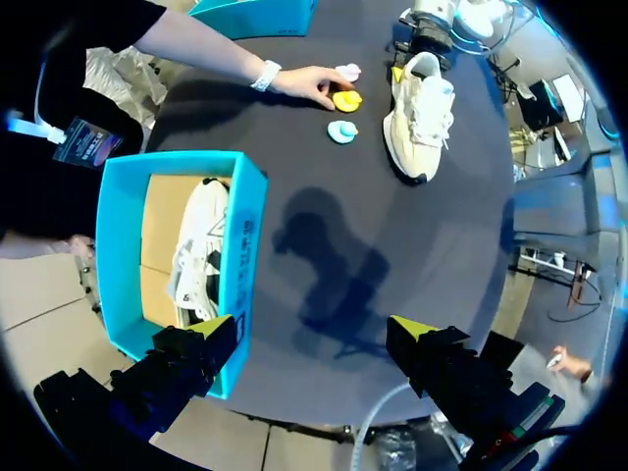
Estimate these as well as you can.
Operator: Can you tell how far the spot at pixel (404, 200) is from the camera? Use a full sentence.
Robot: Seen from the camera, the spot at pixel (404, 200) lies at a depth of 14.3 inches.
Operator: Which one's nearer, the spot at pixel (484, 249) or the spot at pixel (201, 381)? Use a full sentence.
Robot: Of the spot at pixel (484, 249) and the spot at pixel (201, 381), the camera is closer to the spot at pixel (201, 381).
Operator: Estimate the true distance between the spot at pixel (484, 249) and the spot at pixel (201, 381). Use a full sentence.
Robot: The 3D distance between the spot at pixel (484, 249) and the spot at pixel (201, 381) comes to 21.8 inches.
Operator: how far between the spot at pixel (390, 287) and the spot at pixel (339, 138)
Use a full sentence.
Robot: The distance separating the spot at pixel (390, 287) and the spot at pixel (339, 138) is roughly 11.5 inches.
Operator: How far from the camera would you say the spot at pixel (357, 277) is? Use a full sentence.
Robot: The range from the camera to the spot at pixel (357, 277) is 14.7 inches.
Operator: From this vantage point, how far off is the spot at pixel (339, 138)? Use a full sentence.
Robot: The range from the camera to the spot at pixel (339, 138) is 13.2 inches.
